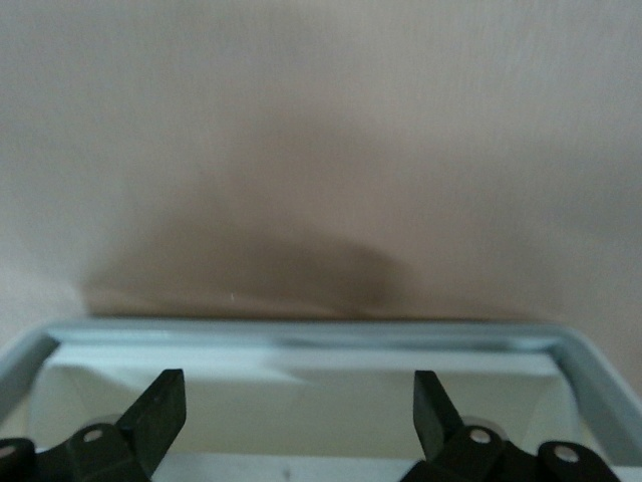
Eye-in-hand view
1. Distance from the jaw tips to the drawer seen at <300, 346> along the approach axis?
Roughly 1.1 inches.
